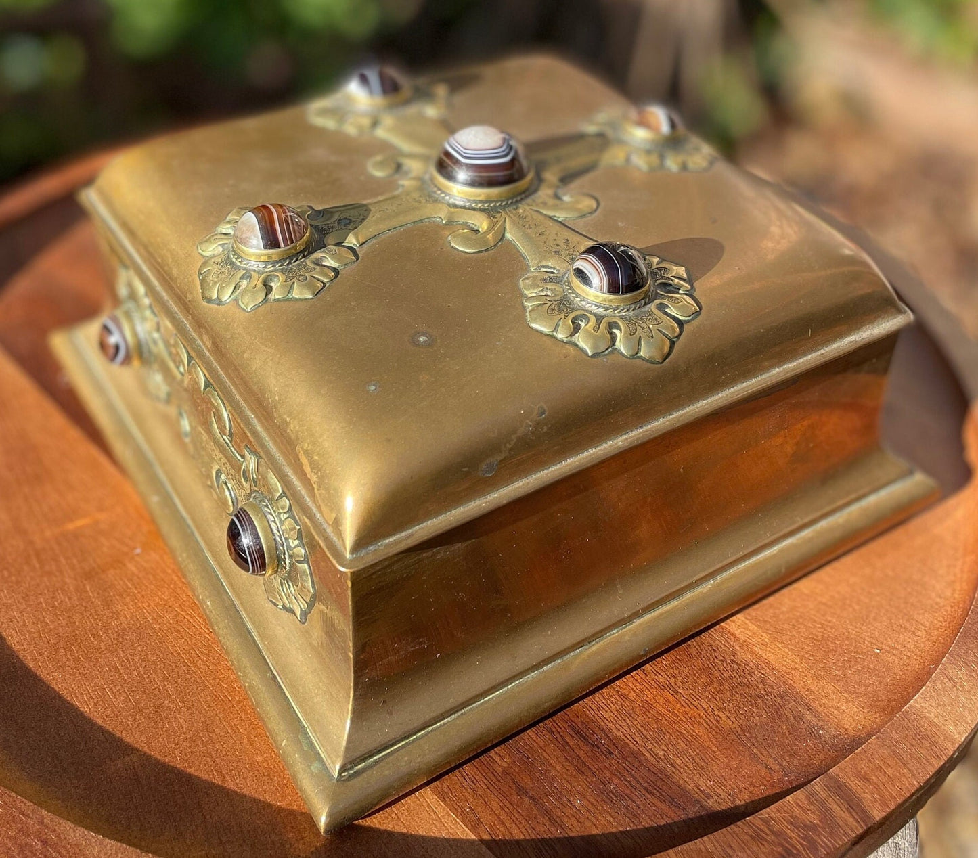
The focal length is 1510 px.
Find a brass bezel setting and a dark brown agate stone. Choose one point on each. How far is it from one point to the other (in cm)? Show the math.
Brass bezel setting: at (483, 191), depth ≈ 35.4 cm
Dark brown agate stone: at (481, 158), depth ≈ 35.4 cm
Gap in the image plane ≈ 0.8 cm
Depth gap = 35.4 - 35.4 = 0.0 cm
Total distance = √(gap in the image plane² + depth gap²) = √(0.8² + 0.0²) = 0.8 cm
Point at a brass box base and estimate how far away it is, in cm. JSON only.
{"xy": [533, 686], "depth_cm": 33.5}
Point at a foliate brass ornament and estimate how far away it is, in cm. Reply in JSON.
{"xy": [222, 448], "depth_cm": 34.5}
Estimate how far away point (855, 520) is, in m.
0.376
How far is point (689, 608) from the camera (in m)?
0.354
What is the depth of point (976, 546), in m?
0.380
